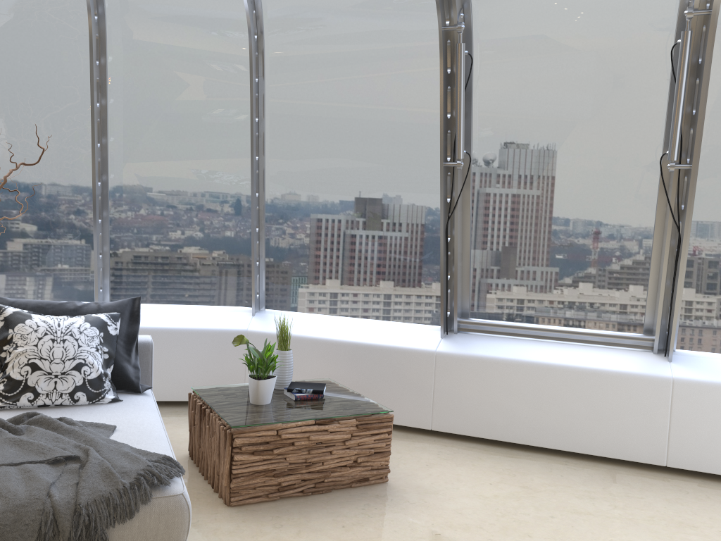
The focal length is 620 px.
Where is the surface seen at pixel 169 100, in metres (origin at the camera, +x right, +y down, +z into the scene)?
(-1.47, -1.31, 4.81)

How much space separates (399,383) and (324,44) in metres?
2.55

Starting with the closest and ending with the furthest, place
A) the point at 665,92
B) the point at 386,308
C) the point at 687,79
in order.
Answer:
the point at 687,79, the point at 665,92, the point at 386,308

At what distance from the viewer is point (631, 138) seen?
4111mm

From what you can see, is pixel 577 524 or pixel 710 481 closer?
pixel 577 524

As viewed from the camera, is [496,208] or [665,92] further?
[496,208]

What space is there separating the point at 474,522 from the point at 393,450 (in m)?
1.09

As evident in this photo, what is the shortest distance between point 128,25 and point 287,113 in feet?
4.24

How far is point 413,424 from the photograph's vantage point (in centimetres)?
455

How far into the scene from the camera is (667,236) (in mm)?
4010

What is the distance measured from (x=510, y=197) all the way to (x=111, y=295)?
334cm

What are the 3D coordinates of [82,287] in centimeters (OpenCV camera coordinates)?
(-231, 14, 518)

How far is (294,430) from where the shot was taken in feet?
10.8

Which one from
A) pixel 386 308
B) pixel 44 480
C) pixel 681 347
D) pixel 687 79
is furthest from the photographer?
pixel 386 308

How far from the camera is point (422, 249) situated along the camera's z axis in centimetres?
485

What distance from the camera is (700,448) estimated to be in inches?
155

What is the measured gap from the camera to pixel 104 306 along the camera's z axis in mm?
3751

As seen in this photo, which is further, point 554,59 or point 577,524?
point 554,59

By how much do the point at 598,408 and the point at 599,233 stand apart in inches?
47.1

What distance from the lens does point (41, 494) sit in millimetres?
2131

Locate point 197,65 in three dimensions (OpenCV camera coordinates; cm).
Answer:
(-124, -156, 476)

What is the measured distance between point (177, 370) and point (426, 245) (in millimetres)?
2178

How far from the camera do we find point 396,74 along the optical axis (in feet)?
14.8
